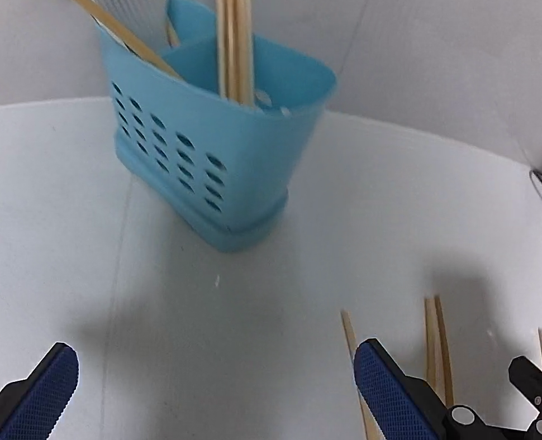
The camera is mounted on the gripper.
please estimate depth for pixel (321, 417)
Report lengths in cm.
~21 centimetres
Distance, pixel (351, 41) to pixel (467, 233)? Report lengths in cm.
~24 centimetres
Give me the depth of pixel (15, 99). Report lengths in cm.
~29 centimetres
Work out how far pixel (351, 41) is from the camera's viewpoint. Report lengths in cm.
~31 centimetres
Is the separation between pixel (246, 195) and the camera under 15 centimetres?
nope
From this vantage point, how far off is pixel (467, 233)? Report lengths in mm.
~343 millimetres
